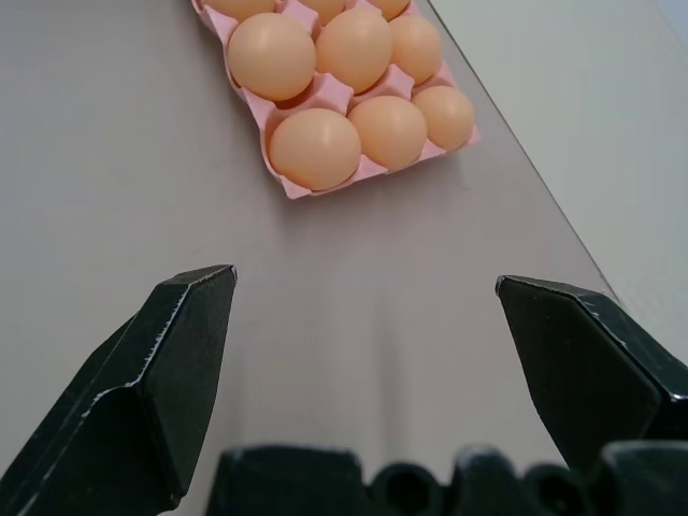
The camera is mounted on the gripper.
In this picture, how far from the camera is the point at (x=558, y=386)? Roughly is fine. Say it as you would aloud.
three inches
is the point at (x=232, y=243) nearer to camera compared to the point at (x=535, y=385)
no
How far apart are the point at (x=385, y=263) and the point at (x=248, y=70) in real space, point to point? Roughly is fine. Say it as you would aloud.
five inches
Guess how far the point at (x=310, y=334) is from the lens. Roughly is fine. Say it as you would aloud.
eight inches
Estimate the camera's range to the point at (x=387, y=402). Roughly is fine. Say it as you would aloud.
eight inches
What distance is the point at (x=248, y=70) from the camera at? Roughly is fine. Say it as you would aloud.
eight inches
